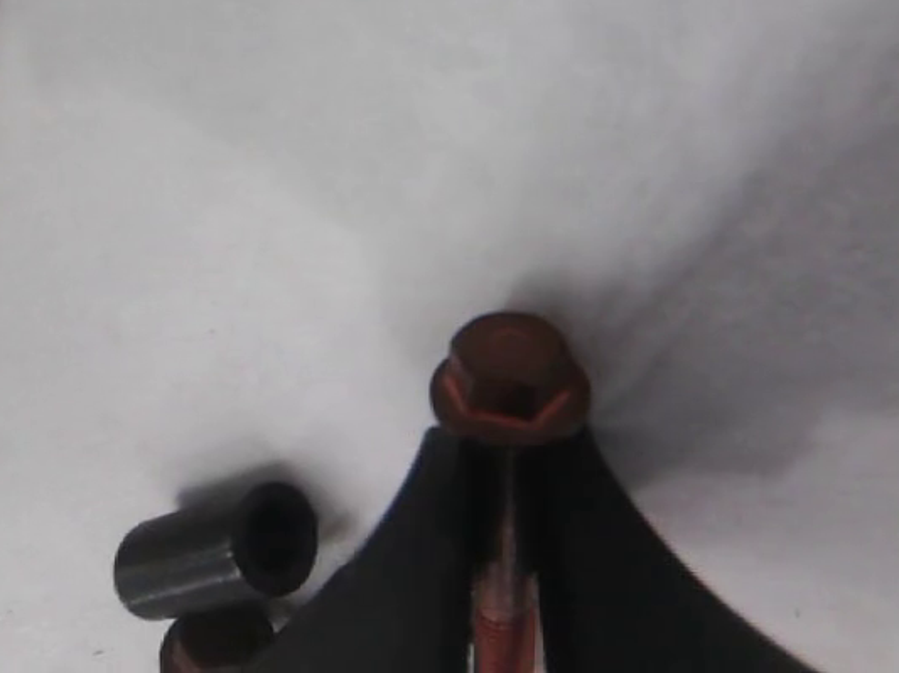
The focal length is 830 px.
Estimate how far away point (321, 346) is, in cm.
12.4
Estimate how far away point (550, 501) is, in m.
0.096
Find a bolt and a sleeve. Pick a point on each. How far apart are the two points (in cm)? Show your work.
Bolt: pixel (511, 376), depth ≈ 9.7 cm
Sleeve: pixel (216, 549), depth ≈ 12.6 cm
Offset in the image plane ≈ 5.4 cm
Depth offset = 12.6 - 9.7 = 2.9 cm
Distance = √(offset in the image plane² + depth offset²) = √(5.4² + 2.9²) = 6.1 cm
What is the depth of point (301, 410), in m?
0.131
